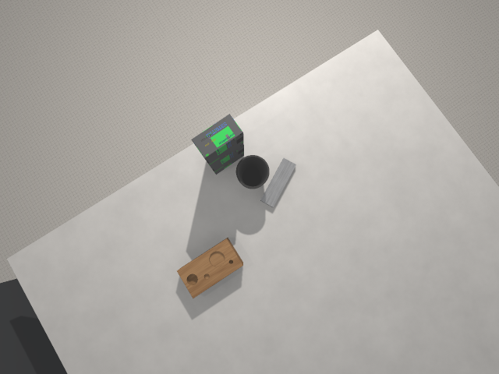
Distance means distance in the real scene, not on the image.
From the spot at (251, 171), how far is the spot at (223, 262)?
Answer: 7in
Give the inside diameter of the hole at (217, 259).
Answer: 1in
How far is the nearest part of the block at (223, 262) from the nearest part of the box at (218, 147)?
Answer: 5in
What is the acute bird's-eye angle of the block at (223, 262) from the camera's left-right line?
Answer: 33°
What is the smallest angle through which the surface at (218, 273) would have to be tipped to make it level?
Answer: 0°
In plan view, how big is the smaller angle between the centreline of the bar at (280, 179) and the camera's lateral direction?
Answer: 61°
